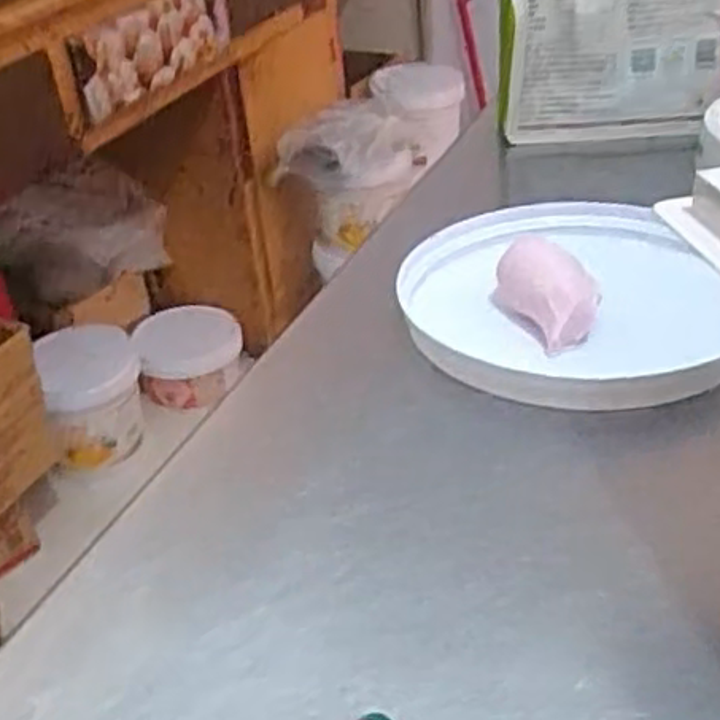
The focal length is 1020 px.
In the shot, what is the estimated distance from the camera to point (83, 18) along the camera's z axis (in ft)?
4.324

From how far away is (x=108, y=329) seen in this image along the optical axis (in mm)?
1798

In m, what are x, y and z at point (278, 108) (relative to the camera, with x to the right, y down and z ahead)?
(-0.152, -0.473, 1.921)

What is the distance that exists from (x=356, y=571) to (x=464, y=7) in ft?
6.934

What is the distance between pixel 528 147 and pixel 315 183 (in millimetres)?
1079

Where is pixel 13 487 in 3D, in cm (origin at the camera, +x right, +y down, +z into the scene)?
(-50.3, 18.5, 149.4)

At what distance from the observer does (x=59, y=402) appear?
1725 mm

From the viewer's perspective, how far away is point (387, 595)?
422mm

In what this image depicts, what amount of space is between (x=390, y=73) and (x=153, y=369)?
760 millimetres

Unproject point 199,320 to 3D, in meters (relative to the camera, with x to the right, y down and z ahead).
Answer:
(-0.300, -0.075, 1.915)

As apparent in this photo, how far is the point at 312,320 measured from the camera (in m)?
0.647

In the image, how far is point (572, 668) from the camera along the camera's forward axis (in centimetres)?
38.2

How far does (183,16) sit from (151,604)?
1179mm

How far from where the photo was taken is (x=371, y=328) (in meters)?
0.621

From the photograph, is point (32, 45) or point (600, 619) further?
point (32, 45)

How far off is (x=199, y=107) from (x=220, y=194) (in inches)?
6.97

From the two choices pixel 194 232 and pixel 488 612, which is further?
pixel 194 232

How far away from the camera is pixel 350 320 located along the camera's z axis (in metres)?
0.637

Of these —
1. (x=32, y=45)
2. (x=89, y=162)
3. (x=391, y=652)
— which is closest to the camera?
(x=391, y=652)

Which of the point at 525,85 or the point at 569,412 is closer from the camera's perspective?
the point at 569,412

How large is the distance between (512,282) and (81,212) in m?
1.382

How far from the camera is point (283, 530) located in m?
0.461

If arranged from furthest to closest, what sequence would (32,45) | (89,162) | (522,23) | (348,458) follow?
(89,162)
(32,45)
(522,23)
(348,458)
